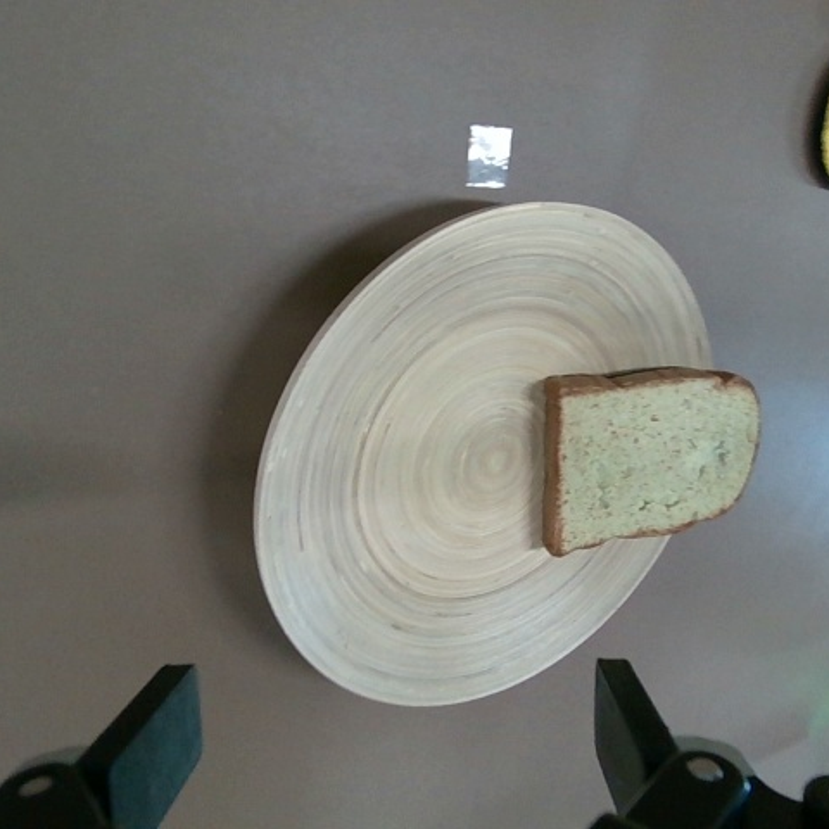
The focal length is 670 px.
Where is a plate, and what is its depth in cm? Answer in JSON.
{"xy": [415, 586], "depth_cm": 39.8}
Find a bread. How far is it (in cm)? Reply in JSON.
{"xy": [650, 449], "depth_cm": 41.6}
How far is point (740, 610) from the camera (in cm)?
63.2
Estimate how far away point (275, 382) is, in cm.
33.0
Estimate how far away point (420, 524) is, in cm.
39.1
